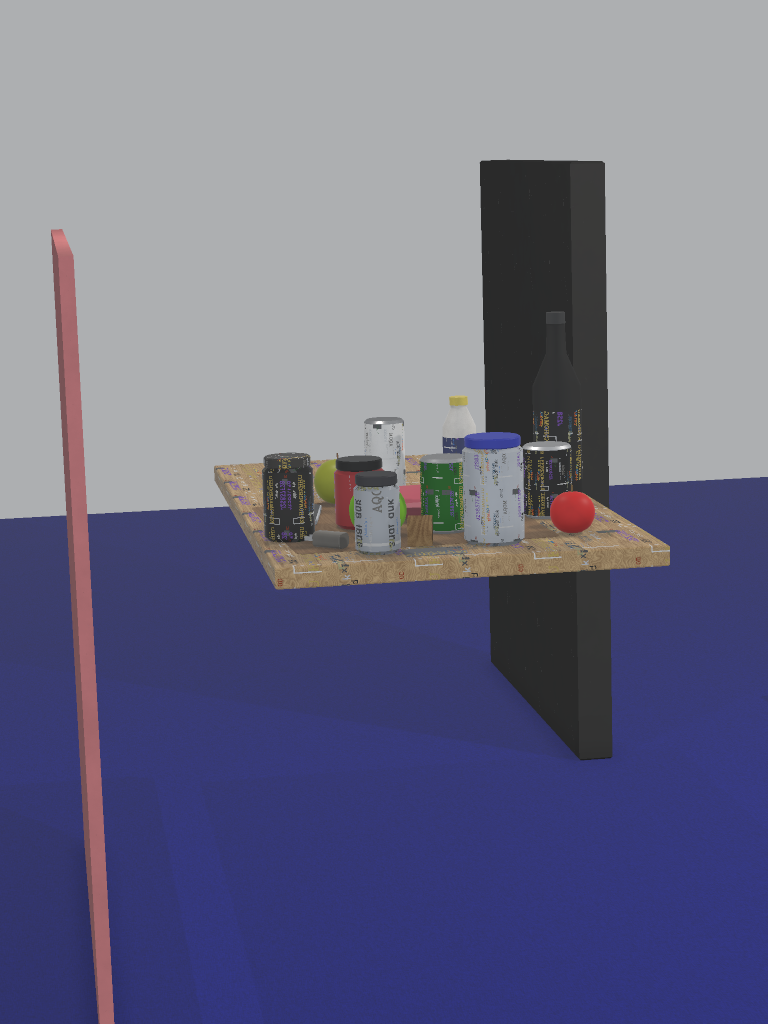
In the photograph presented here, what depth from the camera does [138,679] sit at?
5.339 m

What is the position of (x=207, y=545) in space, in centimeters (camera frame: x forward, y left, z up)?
(710.7, 57.1, -10.8)

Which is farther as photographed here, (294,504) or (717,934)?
(717,934)

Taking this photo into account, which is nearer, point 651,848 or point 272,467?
point 272,467

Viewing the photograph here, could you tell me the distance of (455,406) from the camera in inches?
139.68

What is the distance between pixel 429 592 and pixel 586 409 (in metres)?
1.923

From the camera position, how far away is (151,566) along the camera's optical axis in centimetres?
677.9

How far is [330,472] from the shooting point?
11.419ft

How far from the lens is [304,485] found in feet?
10.427

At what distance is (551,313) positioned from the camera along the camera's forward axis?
3398mm

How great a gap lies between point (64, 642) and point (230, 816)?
1.652m

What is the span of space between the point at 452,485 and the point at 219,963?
2.864ft

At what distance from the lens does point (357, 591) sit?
6.307 metres

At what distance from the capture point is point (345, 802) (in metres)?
4.292

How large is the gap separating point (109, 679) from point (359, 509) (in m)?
2.405

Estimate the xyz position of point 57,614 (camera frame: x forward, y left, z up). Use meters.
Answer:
(6.117, 0.910, -0.286)
